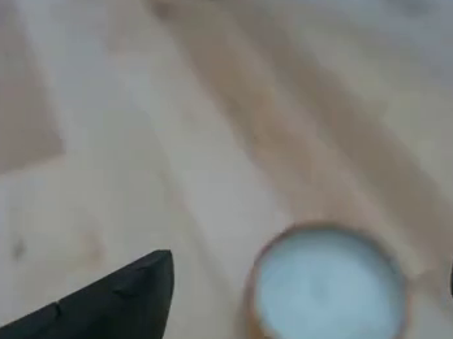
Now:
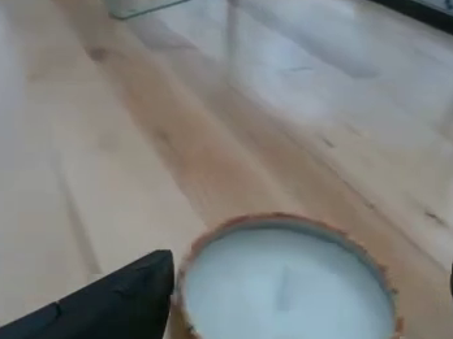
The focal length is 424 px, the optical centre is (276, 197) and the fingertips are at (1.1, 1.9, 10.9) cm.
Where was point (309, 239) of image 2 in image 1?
[350, 242]
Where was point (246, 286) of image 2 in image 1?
[303, 282]
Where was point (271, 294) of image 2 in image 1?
[320, 289]
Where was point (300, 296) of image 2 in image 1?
[338, 292]
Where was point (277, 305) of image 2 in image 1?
[324, 298]
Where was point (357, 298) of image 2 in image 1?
[379, 292]
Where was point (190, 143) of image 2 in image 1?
[258, 115]
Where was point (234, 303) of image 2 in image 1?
[294, 296]
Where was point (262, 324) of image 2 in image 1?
[313, 311]
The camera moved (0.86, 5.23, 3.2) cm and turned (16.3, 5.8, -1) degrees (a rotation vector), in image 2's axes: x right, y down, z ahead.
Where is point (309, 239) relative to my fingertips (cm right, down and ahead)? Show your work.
In image 1: (350, 242)
Lens distortion: small
Corrected for the turn = (350, 242) rotated by (-16.3, -5.8, 1) degrees = (308, 371)
Shift in y = 371 - 239 = 132 px
Pixels from centre = 371 - 197 = 174 px
Depth = (focal length * move down - pixels from centre * move ahead) / shift = (424 * 5.23 - 174 * 3.2) / 132 = (2217.52 - 556.8) / 132 = 1660.72 / 132 = 12.6 cm
Right of the camera = (x - centre x) * depth / focal length = (309 - 276) * 12.6 / 424 = 1.0 cm
Down from the camera = (y - centre y) * depth / focal length = (239 - 197) * 12.6 / 424 = 1.2 cm
From the fingertips = (right, down, depth) - fingertips = (1.0, 1.2, 12.6) - (1.1, 1.9, 10.9) = (-0.1, -0.7, 1.7) cm
If I closed now, would that point be between the fingertips? no
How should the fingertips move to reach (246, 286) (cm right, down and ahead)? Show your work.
In image 1: (303, 282)
Lens distortion: small
Corrected for the turn = (303, 282) rotated by (-16.3, -5.8, 1) degrees = (258, 419)
Shift in y = 419 - 286 = 133 px
Pixels from centre = 419 - 197 = 222 px
Depth = (focal length * move down - pixels from centre * move ahead) / shift = (424 * 5.23 - 222 * 3.2) / 133 = (2217.52 - 710.4) / 133 = 1507.12 / 133 = 11.3 cm
Right of the camera = (x - centre x) * depth / focal length = (246 - 276) * 11.3 / 424 = -0.8 cm
Down from the camera = (y - centre y) * depth / focal length = (286 - 197) * 11.3 / 424 = 2.4 cm
From the fingertips = (right, down, depth) - fingertips = (-0.8, 2.4, 11.3) - (1.1, 1.9, 10.9) = (-1.9, 0.5, 0.4) cm
If I closed now, would that point be between the fingertips? yes
